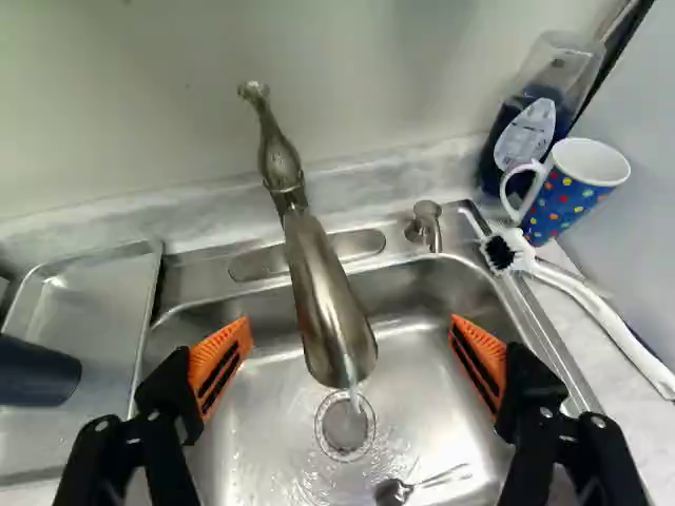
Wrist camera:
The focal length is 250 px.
If the arms must not cross, with one working from the image's left and the other from its right, which object goes to the right arm, the faucet seen at x=339, y=339 or the glossy blue dotted mug seen at x=580, y=173?
The glossy blue dotted mug
Would a small pan to the left move the glossy blue dotted mug seen at x=580, y=173 closer to the edge of the picture?
Yes
Put a dot at the midpoint of the faucet seen at x=339, y=339 and the white-handled brush seen at x=507, y=252: is the white-handled brush seen at x=507, y=252 to the dot's left or right?
Right
With equal real widths, which would appear narrower in the image: the faucet seen at x=339, y=339 or the white-handled brush seen at x=507, y=252?
The white-handled brush
Within the frame, could more equal-width items be lined up side by side to the right of the white-handled brush seen at x=507, y=252 than to its left?
No
